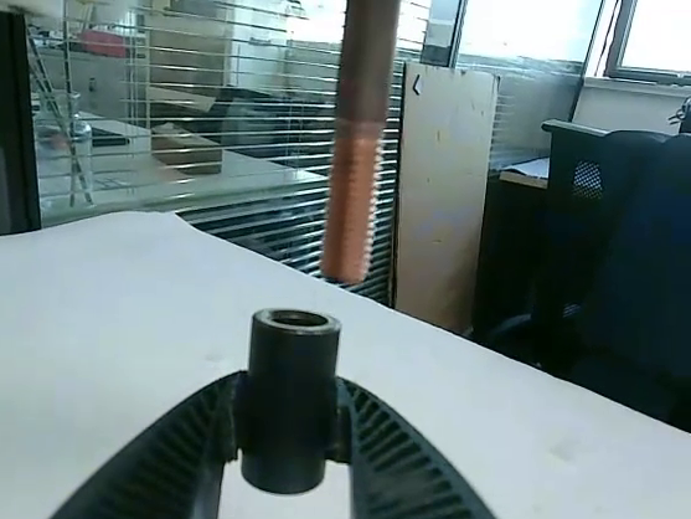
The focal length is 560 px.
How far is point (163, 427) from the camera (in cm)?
10.9
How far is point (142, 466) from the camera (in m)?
0.097
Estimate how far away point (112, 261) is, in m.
0.585
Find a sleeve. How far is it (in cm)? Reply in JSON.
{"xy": [292, 397], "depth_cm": 12.2}
